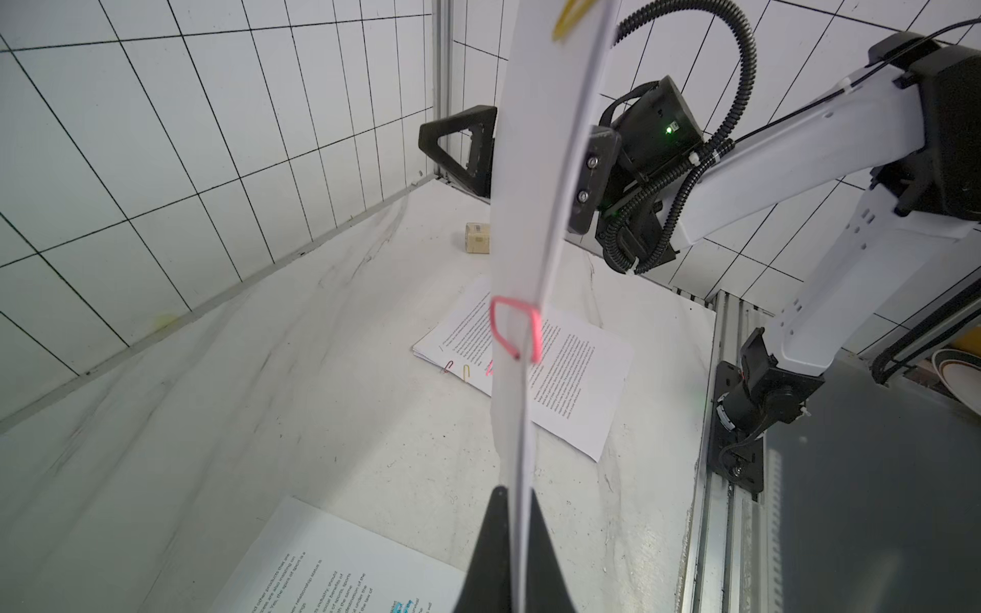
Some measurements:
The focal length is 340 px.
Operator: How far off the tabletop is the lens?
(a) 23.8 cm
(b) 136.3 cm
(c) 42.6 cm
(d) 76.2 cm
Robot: c
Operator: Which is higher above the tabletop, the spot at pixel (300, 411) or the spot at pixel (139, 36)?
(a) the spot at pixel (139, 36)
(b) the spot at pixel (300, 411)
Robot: a
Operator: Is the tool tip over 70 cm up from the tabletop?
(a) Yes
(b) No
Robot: b
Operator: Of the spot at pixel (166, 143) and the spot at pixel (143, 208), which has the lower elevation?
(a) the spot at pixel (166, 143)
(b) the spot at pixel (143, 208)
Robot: b
